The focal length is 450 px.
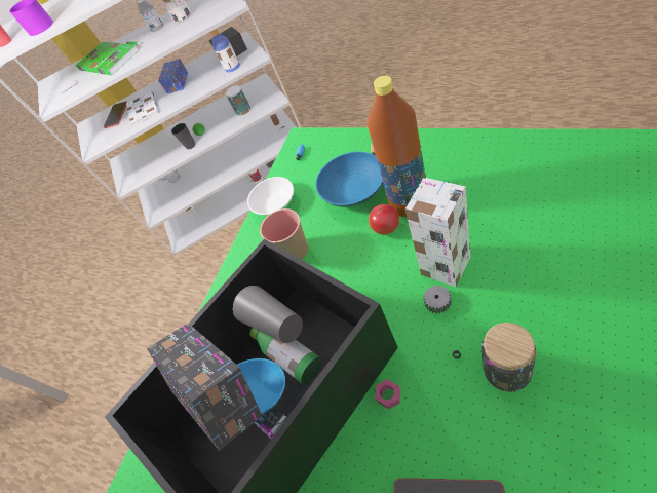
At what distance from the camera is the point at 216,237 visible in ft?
7.590

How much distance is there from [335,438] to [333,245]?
395 mm

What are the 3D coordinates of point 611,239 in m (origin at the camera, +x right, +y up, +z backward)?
(0.509, 0.012, -0.814)

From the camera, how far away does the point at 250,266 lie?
81.2 centimetres

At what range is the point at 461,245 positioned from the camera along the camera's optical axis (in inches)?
31.34

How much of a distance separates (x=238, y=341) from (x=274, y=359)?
6.16 inches

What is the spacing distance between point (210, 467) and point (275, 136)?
175.1cm

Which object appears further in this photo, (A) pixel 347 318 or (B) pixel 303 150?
(B) pixel 303 150

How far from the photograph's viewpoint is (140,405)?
0.740 m

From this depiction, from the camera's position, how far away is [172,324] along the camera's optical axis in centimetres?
207.6

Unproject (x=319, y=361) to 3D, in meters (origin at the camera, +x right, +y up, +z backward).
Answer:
(-0.014, -0.183, -0.728)

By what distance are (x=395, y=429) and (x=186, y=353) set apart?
353mm

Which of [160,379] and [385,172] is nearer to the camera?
[160,379]

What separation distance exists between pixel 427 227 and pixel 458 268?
0.449ft

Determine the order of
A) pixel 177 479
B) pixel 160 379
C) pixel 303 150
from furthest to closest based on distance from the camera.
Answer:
pixel 303 150
pixel 160 379
pixel 177 479

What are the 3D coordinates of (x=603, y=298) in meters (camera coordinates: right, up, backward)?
(0.461, -0.087, -0.760)

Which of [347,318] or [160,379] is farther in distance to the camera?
[347,318]

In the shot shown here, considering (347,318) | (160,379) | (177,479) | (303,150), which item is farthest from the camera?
(303,150)

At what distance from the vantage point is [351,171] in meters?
1.088

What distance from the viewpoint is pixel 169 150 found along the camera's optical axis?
2070mm

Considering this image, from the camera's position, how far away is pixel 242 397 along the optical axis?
0.612m

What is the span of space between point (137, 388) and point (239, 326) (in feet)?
0.669

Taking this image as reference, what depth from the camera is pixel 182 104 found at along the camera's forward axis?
1.843 m
